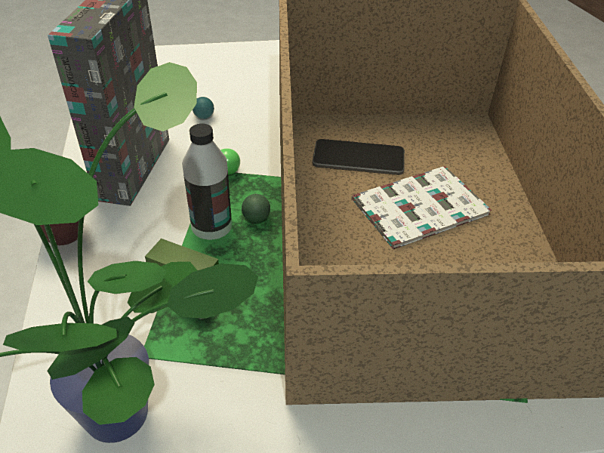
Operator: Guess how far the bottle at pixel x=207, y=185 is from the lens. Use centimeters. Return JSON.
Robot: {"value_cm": 79.5}
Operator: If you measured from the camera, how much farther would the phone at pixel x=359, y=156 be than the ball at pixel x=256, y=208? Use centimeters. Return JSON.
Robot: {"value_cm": 14.0}
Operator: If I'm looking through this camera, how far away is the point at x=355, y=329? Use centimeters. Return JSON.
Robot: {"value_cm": 58.6}
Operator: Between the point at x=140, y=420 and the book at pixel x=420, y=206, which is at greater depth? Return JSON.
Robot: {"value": "book at pixel x=420, y=206"}
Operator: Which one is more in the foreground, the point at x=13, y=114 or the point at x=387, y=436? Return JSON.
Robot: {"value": "point at x=387, y=436"}
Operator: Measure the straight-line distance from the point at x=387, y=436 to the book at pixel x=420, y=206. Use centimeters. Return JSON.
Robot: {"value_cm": 37.7}
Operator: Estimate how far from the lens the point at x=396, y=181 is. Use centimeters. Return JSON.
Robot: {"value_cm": 95.5}
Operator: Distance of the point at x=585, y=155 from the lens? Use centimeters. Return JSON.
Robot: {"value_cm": 76.8}
